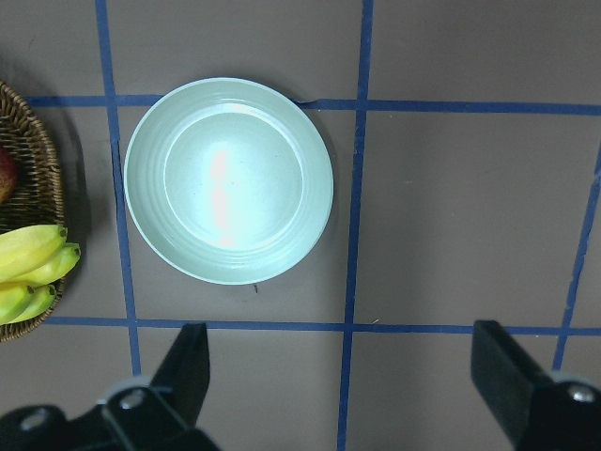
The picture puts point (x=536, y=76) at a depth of forty-one centimetres.
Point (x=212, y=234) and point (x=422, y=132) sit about twenty-three centimetres from each other.
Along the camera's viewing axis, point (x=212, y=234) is forty-four centimetres out.
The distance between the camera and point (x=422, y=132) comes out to forty-two centimetres.
